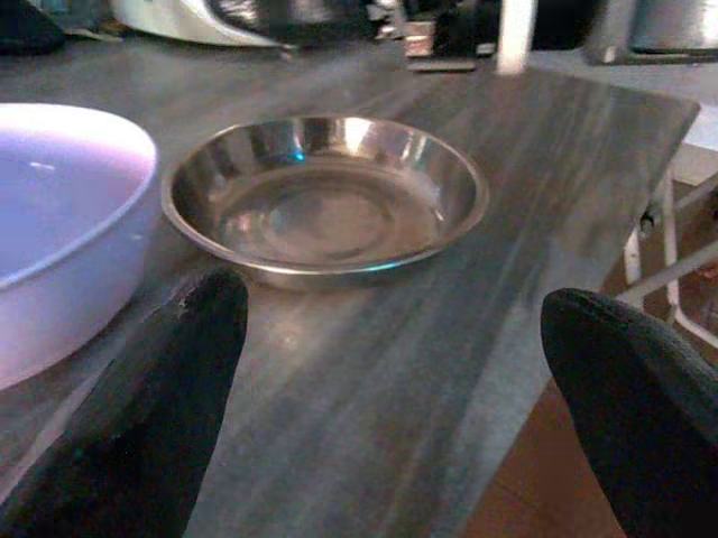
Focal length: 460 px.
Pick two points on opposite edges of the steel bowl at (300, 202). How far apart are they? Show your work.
Physical size: about 14.8 cm
Edges: (168, 217), (485, 182)
Apparent size = sqrt((485 - 168)^2 + (217 - 182)^2) = 319 px
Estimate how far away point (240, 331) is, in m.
0.099
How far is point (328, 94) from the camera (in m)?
0.404
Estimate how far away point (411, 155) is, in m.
0.272
